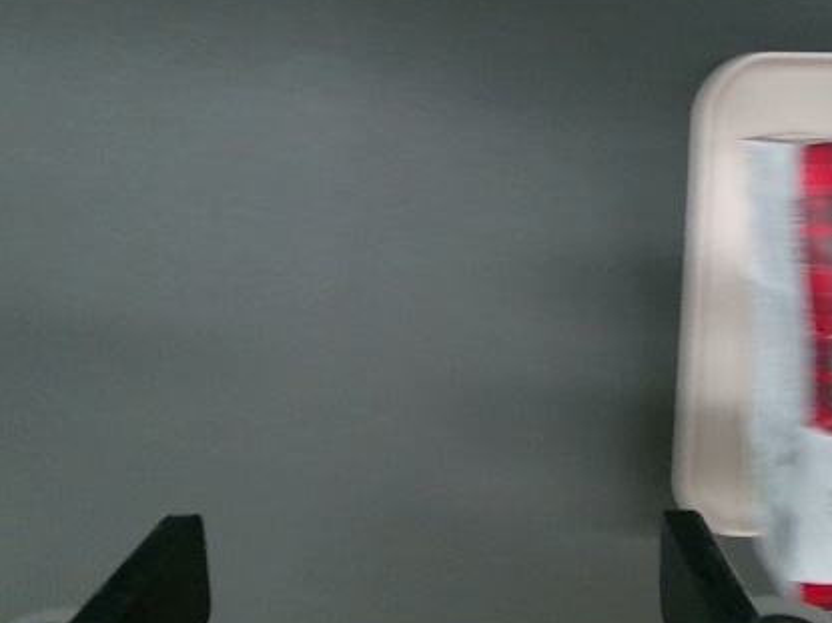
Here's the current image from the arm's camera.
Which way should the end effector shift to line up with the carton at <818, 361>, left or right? right
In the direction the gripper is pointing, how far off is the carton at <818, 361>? 0.162 m
